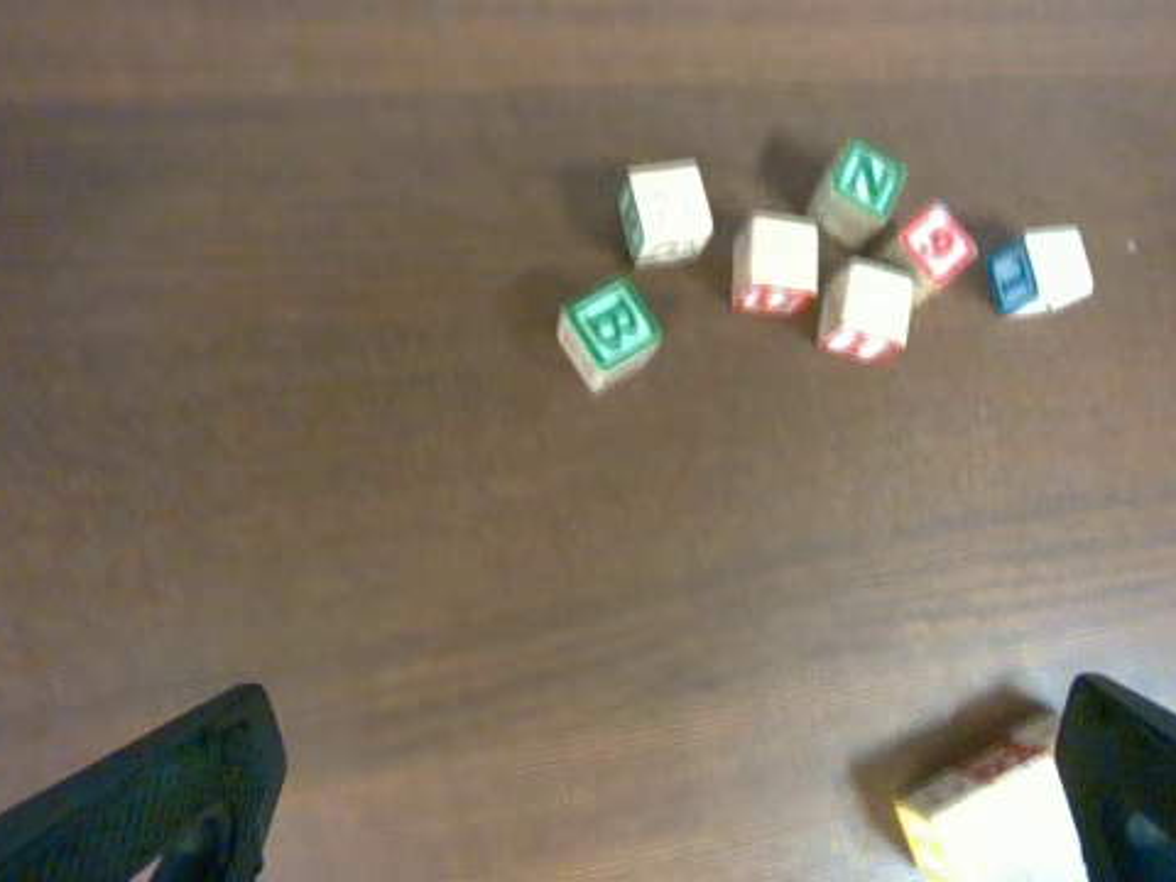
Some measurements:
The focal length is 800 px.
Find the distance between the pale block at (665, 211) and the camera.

33.0 centimeters

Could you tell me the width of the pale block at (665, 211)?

3.6 centimeters

